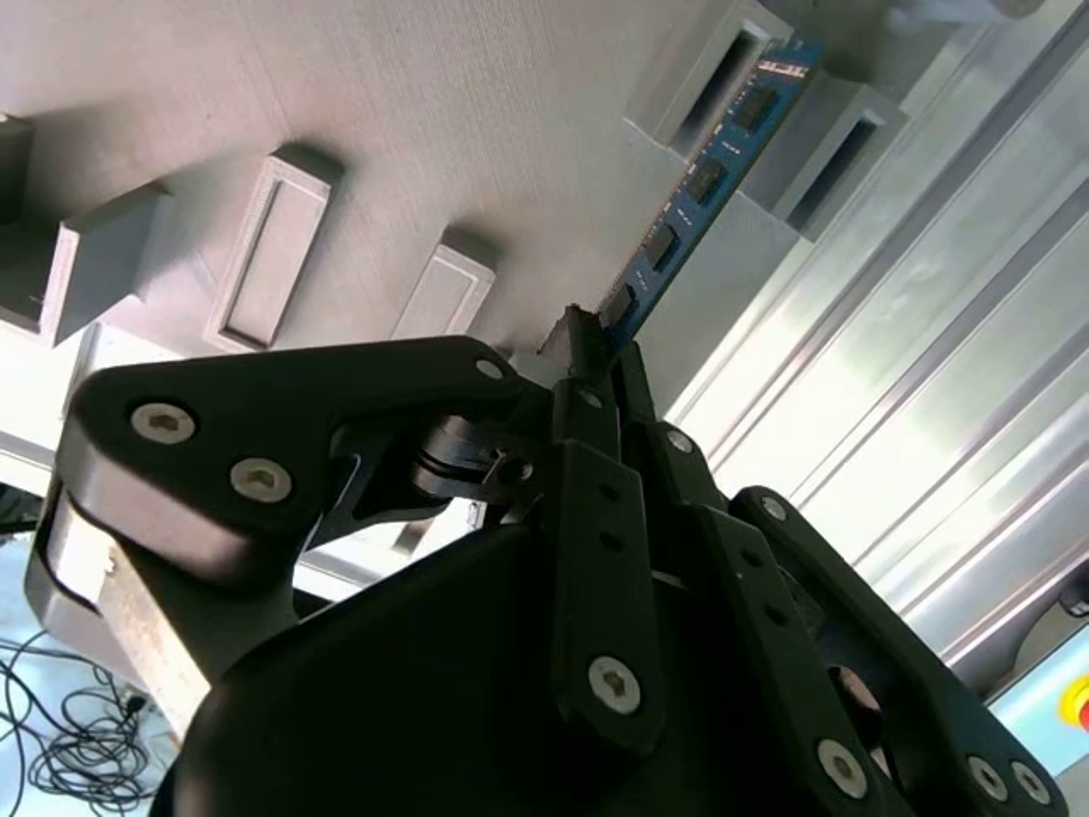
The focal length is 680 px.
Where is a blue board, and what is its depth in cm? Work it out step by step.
Pixel: (780, 75)
Endpoints: (608, 341), (802, 41)
Apparent size = √((802 − 608)² + (341 − 41)²) = 357 px
Physical size ≈ 7.3 cm
Depth = focal length × physical size ÷ apparent size = 680 × 7.3 ÷ 357 = 13.9 cm
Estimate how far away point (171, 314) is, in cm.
19.7
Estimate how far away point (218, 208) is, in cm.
18.2
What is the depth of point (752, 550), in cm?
9.8
